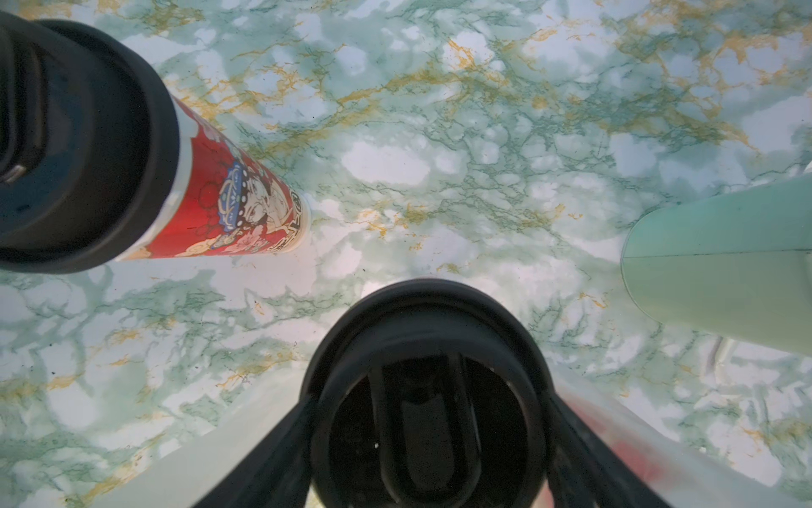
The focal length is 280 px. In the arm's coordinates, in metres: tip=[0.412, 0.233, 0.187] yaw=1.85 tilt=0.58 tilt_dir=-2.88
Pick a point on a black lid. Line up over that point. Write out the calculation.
Black lid: at (89, 122)
Going straight down, the gripper lands at: (420, 329)
Gap right in the picture ≈ -0.111 m
Gap up in the picture ≈ 0.088 m
Picture right, in the arm's axes = (cos(yaw), sin(yaw)) = (cos(1.85), sin(1.85)) = (-0.276, 0.961)
Picture up, in the arm's axes = (-sin(yaw), cos(yaw)) = (-0.961, -0.276)
Move = gap right * picture right + gap up * picture up = -0.111 * (-0.276, 0.961) + 0.088 * (-0.961, -0.276) = (-0.054, -0.131) m
New position = tip + move = (0.412, 0.233) + (-0.054, -0.131) = (0.358, 0.102) m
Length of the move = sqrt((-0.054)^2 + (-0.131)^2) = 0.142 m
Lined up already (within 0.02 m)? 0.142 >= 0.02, so no
